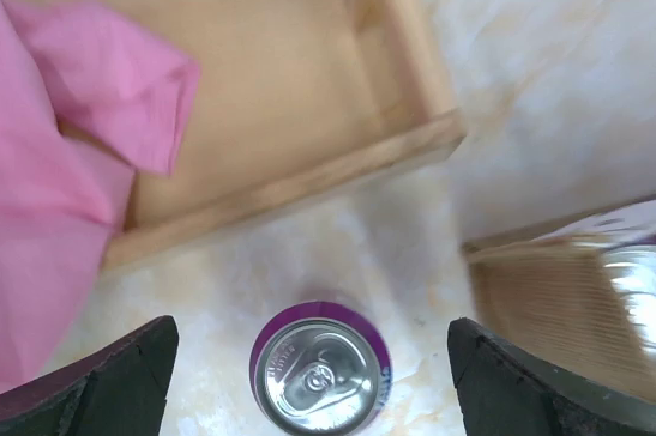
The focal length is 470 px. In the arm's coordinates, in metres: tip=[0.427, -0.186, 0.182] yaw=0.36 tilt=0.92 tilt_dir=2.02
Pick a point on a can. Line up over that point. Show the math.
Can: at (322, 379)
Going straight down, the gripper lands at: (328, 321)
Gap right in the picture ≈ -0.002 m
Gap up in the picture ≈ -0.024 m
Picture right, in the arm's axes = (cos(yaw), sin(yaw)) = (cos(0.36), sin(0.36)) = (0.936, 0.352)
Picture up, in the arm's axes = (-sin(yaw), cos(yaw)) = (-0.352, 0.936)
Move = gap right * picture right + gap up * picture up = -0.002 * (0.936, 0.352) + (-0.024) * (-0.352, 0.936) = (0.007, -0.023) m
Target = tip + move = (0.427, -0.186) + (0.007, -0.023) = (0.434, -0.209) m
Distance to move = sqrt(0.007^2 + (-0.023)^2) = 0.024 m
Lined up to begin with (within 0.02 m)? 0.024 >= 0.02, so no
